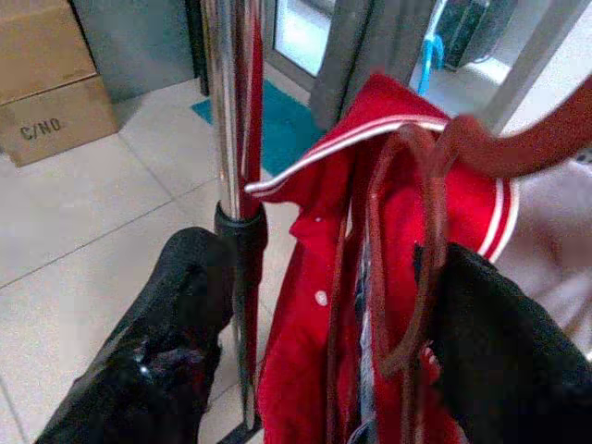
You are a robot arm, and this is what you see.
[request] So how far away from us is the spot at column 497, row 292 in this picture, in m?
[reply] ~0.071 meters.
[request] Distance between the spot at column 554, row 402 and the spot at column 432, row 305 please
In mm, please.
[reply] ~30 millimeters.
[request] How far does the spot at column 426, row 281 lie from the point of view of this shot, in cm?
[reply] ~8.4 centimeters.
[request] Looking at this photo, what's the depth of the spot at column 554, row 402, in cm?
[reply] ~5.7 centimeters.
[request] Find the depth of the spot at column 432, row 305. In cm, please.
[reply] ~8.4 centimeters.
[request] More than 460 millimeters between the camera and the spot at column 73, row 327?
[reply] Yes.
